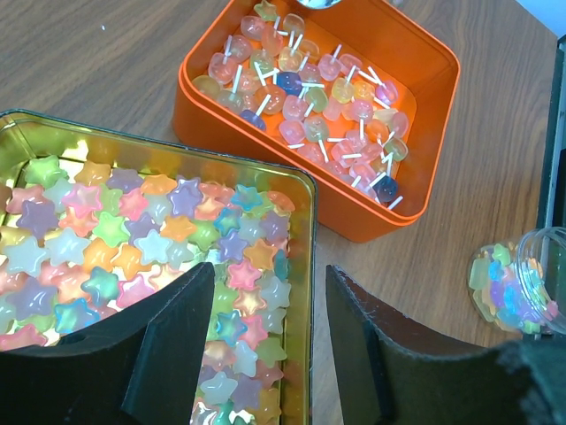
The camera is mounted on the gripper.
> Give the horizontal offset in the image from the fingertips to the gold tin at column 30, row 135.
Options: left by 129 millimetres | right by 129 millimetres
left by 129 millimetres
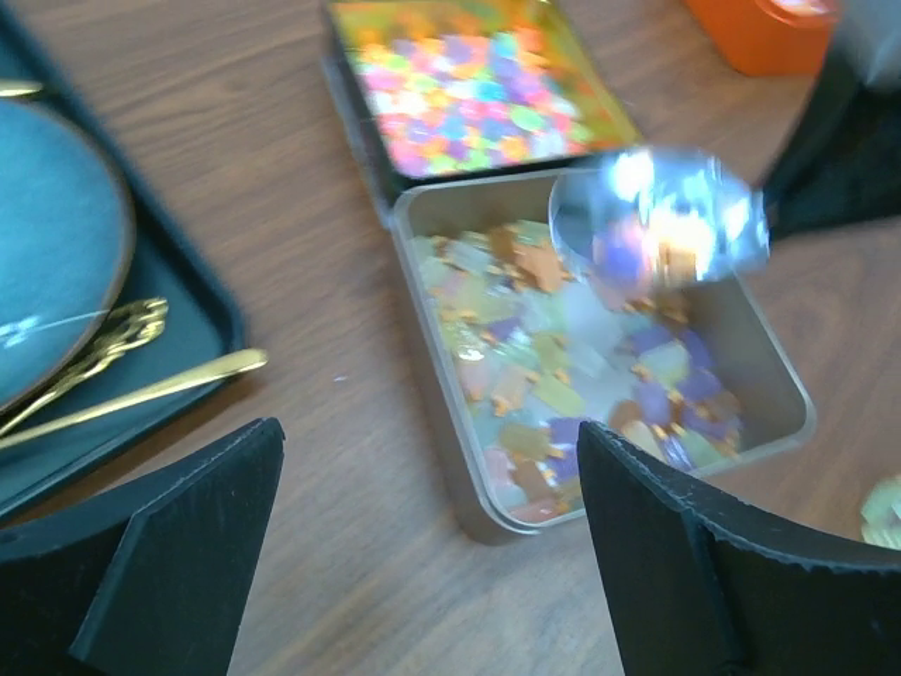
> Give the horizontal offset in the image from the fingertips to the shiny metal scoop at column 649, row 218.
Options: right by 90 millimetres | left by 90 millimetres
right by 90 millimetres
